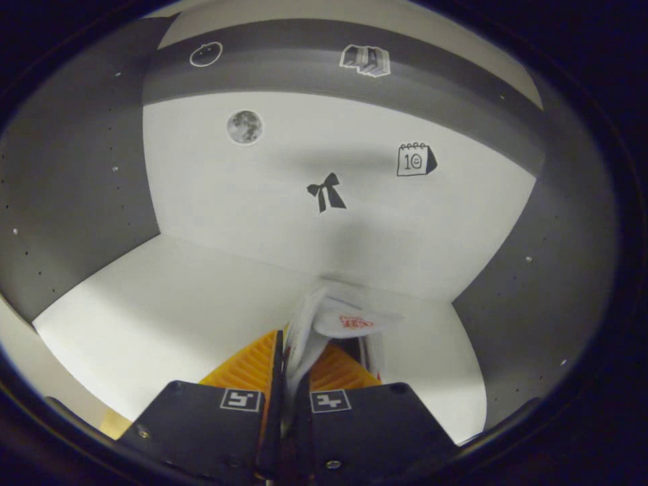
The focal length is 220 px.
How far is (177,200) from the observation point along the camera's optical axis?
0.798 ft

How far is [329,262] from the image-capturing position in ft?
0.91

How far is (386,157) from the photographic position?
0.609 ft

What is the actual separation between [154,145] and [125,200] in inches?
3.66

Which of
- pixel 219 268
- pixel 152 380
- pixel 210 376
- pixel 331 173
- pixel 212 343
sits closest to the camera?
pixel 210 376

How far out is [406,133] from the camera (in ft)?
0.55

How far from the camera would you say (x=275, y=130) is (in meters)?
0.18

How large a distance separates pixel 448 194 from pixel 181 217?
34.2 cm

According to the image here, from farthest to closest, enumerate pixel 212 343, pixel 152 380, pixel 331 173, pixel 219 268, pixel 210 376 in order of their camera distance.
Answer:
pixel 219 268
pixel 331 173
pixel 212 343
pixel 152 380
pixel 210 376

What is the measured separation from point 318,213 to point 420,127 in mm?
150

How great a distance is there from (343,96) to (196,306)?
278mm

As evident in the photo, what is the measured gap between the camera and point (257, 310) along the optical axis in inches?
8.38

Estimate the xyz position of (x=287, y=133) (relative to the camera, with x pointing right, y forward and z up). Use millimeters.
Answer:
(-31, 181, 119)

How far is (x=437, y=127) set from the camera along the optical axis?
15.6cm

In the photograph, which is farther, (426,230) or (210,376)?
(426,230)

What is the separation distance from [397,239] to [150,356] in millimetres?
291

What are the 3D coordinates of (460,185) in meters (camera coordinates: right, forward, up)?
(0.145, 0.188, 0.068)

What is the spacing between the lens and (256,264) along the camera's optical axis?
0.923ft

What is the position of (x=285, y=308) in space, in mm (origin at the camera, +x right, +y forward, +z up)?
(-40, 225, -82)

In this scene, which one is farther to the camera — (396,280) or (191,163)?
(396,280)

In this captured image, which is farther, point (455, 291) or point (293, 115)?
point (455, 291)

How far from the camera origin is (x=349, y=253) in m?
0.26

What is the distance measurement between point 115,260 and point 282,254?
0.25 meters
